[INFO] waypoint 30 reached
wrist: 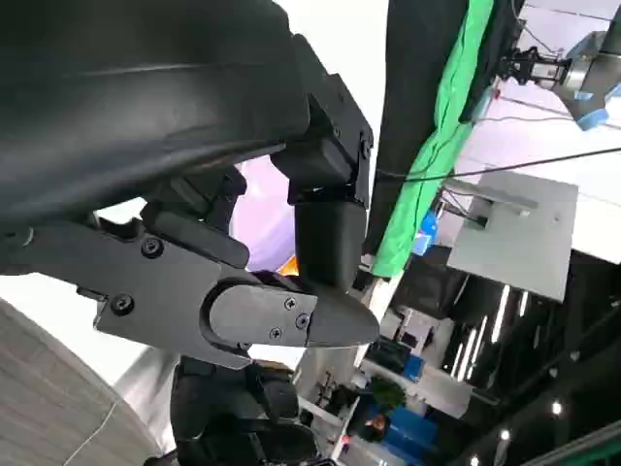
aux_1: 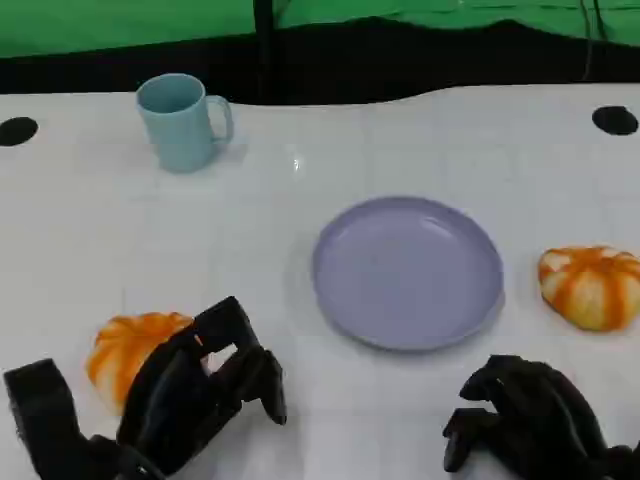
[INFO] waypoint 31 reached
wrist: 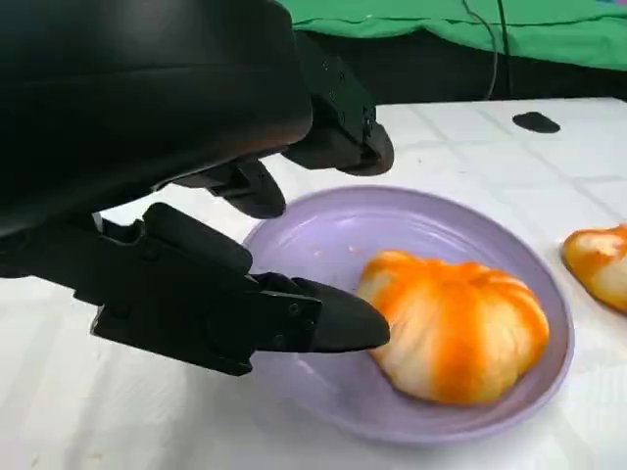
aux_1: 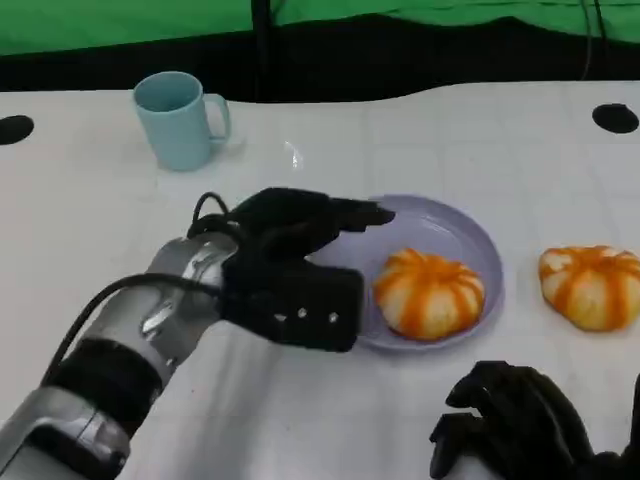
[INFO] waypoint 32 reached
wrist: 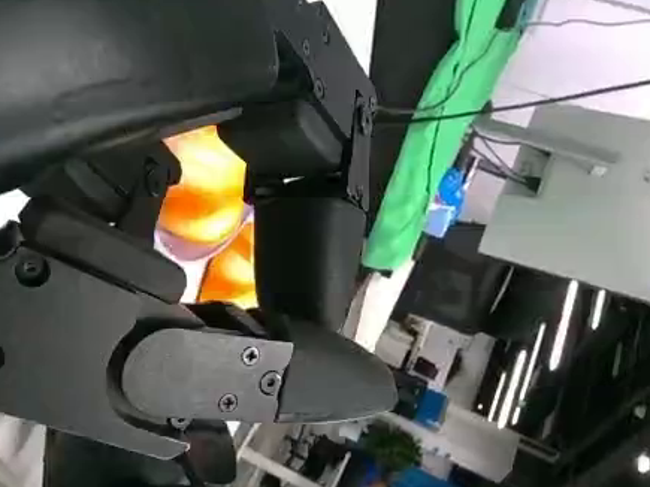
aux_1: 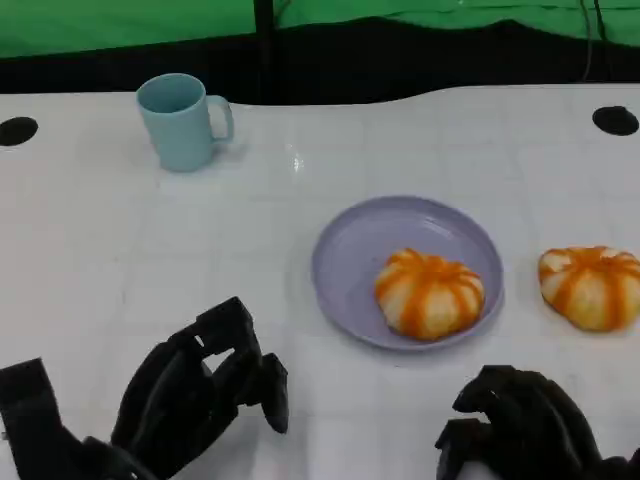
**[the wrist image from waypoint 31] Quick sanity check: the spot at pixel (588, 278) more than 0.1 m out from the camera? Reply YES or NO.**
YES

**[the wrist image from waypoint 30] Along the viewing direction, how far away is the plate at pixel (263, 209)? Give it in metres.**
0.37 m

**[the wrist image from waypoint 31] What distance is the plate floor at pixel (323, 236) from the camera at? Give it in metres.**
0.29 m

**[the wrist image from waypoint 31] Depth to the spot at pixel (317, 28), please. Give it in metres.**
0.46 m

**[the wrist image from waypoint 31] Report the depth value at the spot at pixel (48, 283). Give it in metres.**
0.26 m

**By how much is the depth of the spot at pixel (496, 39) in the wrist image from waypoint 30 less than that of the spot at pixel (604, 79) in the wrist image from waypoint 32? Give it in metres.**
1.05 m

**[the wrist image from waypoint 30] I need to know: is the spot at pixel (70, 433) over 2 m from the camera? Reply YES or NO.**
NO

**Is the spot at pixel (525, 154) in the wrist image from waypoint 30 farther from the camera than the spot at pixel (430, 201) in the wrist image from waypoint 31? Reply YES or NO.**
YES

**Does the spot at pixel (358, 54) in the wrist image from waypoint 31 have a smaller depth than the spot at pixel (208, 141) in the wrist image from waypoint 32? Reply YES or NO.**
NO

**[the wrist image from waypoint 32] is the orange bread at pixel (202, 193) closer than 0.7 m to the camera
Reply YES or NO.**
YES

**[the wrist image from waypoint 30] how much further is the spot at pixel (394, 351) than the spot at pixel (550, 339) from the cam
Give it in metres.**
0.75 m

